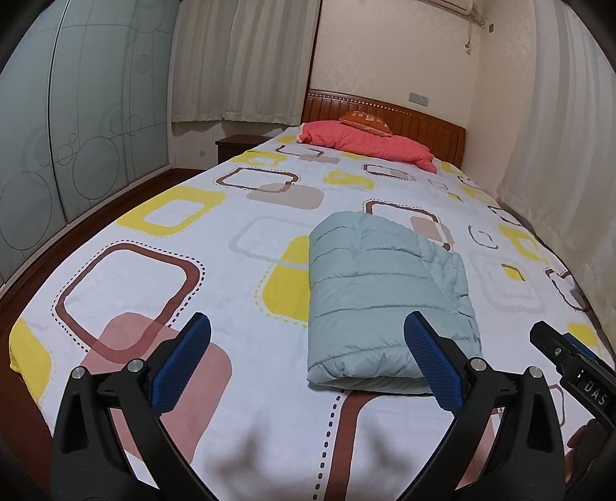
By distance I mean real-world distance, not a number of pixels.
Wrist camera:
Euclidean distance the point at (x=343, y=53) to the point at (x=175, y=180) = 75.4 in
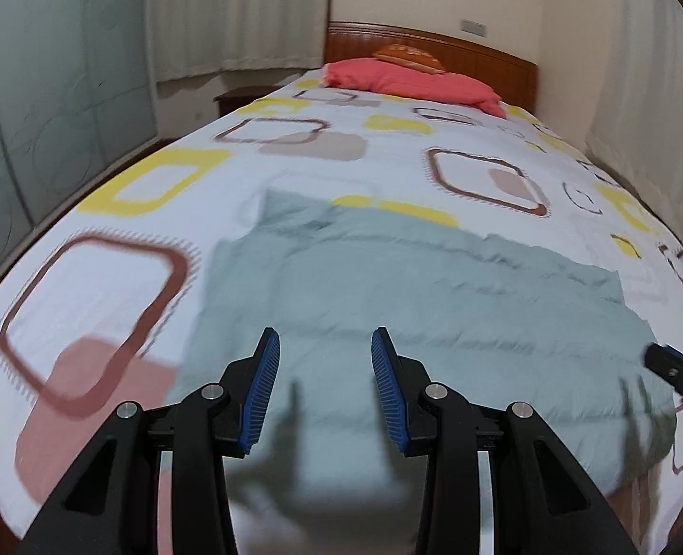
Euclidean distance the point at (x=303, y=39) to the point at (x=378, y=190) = 62.8 in
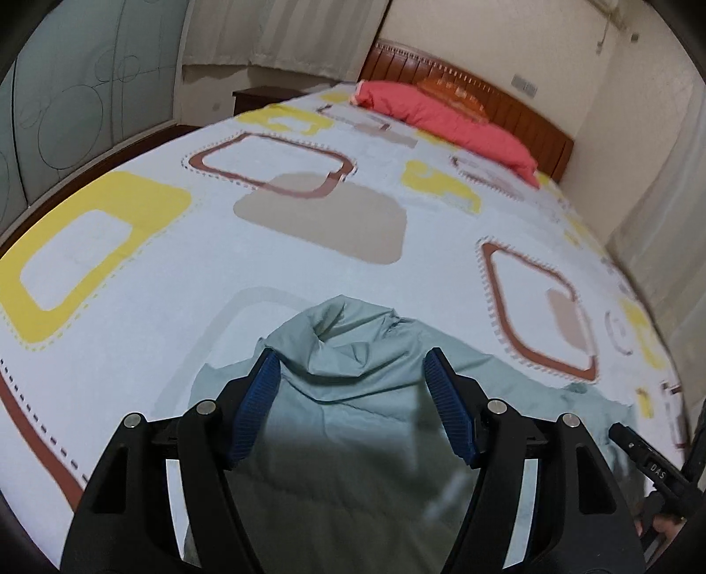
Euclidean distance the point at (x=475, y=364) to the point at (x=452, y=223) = 11.5 in
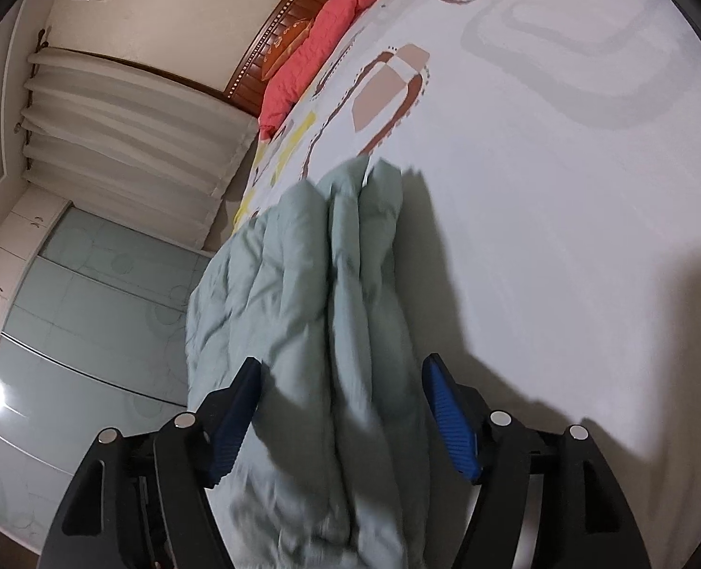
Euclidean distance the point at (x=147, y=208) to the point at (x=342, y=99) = 85.3 in
